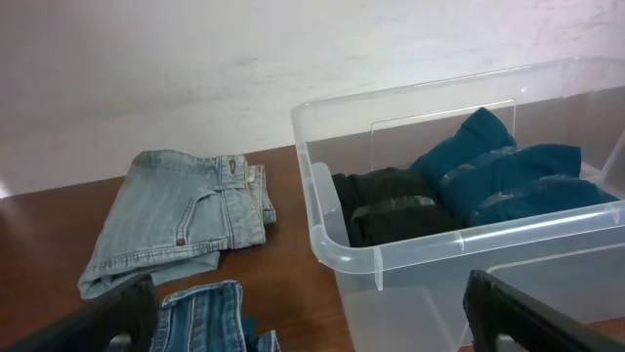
Operator: The teal garment located at (482,136) from the denim located at (191,210), distance? Use a full sentence.
Robot: In the real scene, the teal garment located at (482,136) and the denim located at (191,210) are separated by 355 millimeters, point to point.
Operator: In the real world, how wide is the denim located at (191,210)? Use a full sentence.
Robot: Side to side, the width of the denim located at (191,210) is about 201 millimeters.
Operator: What's the camera's distance to the black garment located at (394,213)? Use a full sentence.
Robot: The distance from the camera to the black garment located at (394,213) is 311 millimeters.
